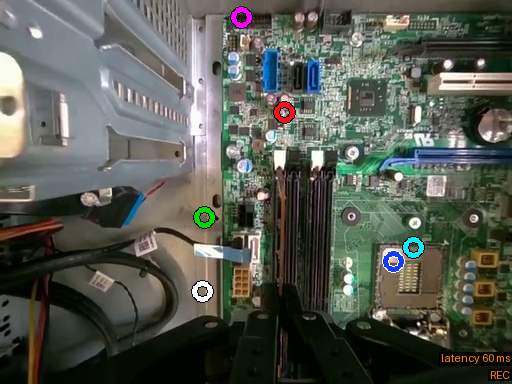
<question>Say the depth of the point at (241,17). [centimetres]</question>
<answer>18.6 cm</answer>
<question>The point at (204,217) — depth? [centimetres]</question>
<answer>21.6 cm</answer>
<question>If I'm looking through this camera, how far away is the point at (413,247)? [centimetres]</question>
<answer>19.8 cm</answer>
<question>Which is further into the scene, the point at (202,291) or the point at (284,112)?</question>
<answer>The point at (202,291)</answer>
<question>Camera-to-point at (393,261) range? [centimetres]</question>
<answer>19.9 cm</answer>
